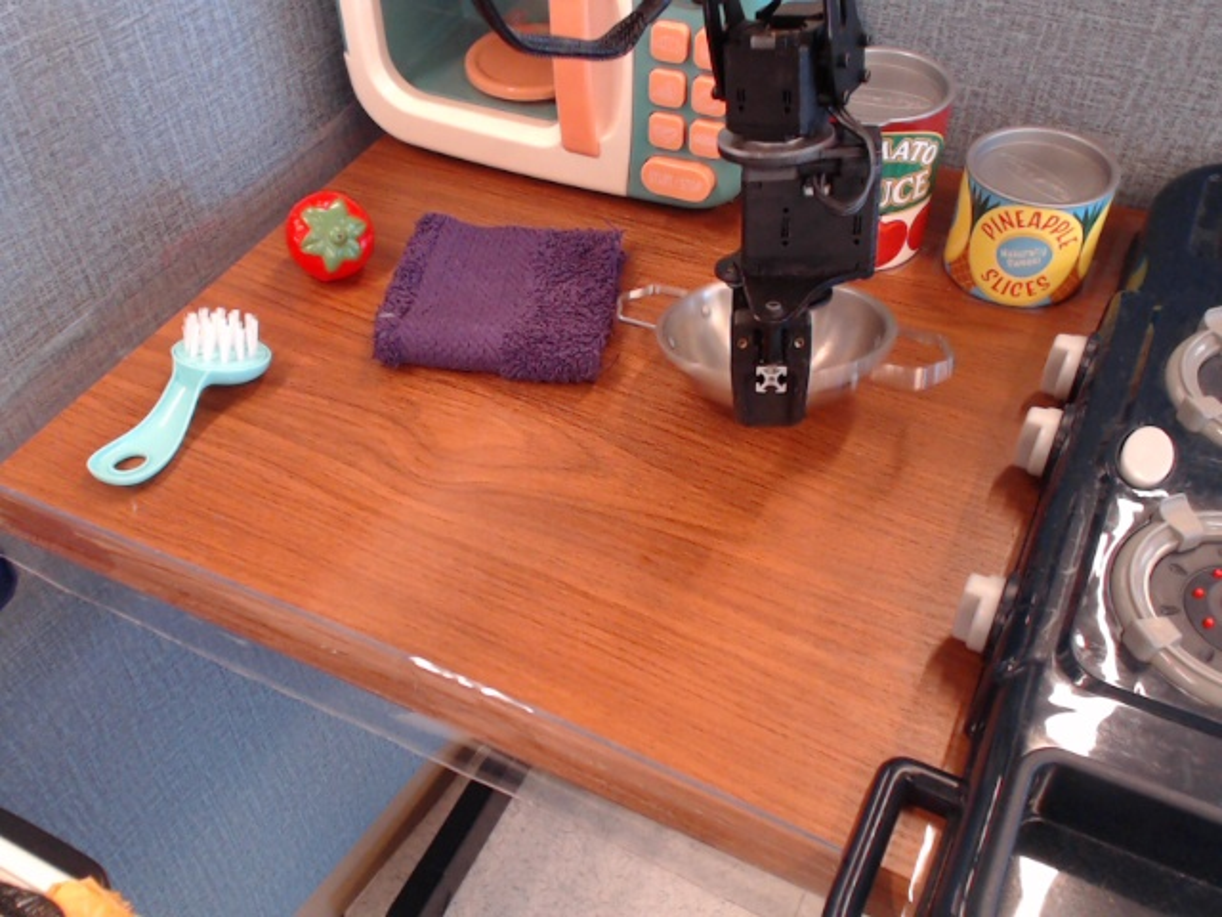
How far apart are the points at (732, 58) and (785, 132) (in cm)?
3.0
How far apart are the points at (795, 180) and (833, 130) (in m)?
0.022
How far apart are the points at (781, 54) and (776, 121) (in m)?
0.022
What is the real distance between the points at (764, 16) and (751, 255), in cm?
8.2
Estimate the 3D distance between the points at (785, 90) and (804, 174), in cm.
2.9
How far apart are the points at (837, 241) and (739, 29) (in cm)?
7.9
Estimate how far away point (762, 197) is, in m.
0.401
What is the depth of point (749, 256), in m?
0.413
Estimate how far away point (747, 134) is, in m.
0.396
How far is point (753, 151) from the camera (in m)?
0.389
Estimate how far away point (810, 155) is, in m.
0.390
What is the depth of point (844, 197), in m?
0.398
